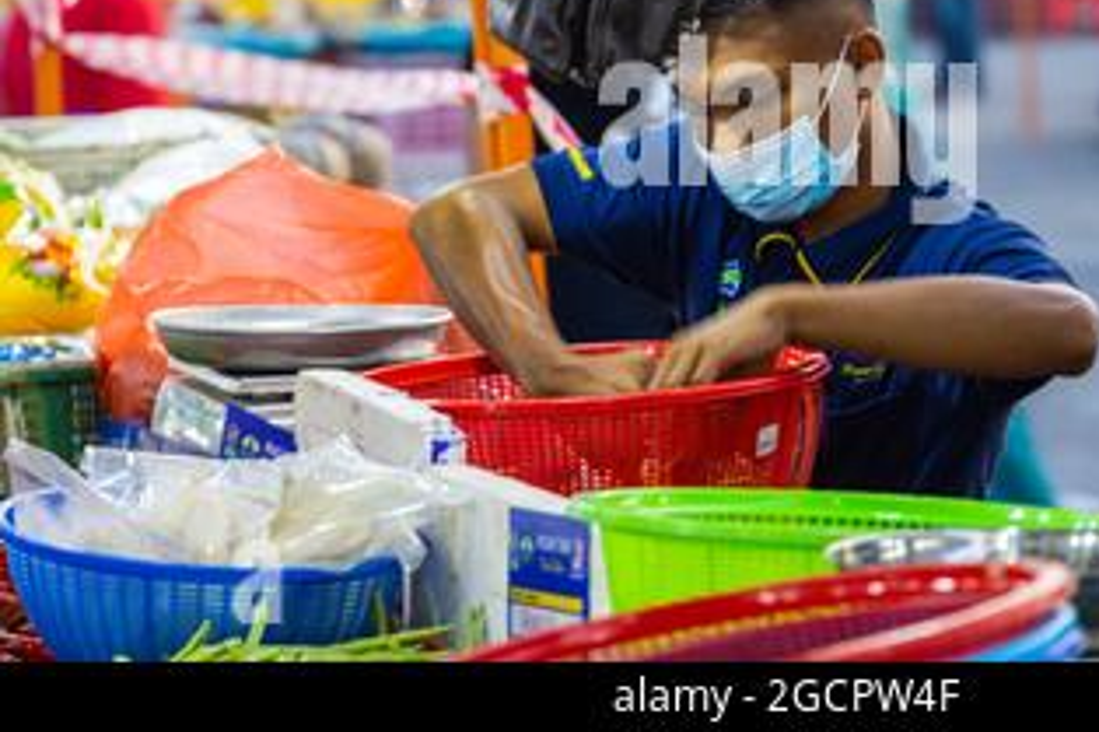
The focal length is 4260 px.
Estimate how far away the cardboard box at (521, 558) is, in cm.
377.1
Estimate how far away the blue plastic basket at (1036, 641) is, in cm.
296.1
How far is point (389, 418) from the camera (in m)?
4.341
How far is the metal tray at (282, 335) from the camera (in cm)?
511.4
